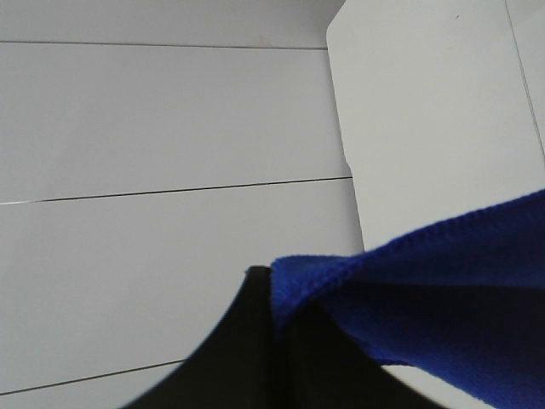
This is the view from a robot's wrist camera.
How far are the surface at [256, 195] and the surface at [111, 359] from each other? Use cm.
49.8 centimeters
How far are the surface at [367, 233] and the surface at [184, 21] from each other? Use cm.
75.5 centimeters
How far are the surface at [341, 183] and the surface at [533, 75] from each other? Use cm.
60.9 centimeters
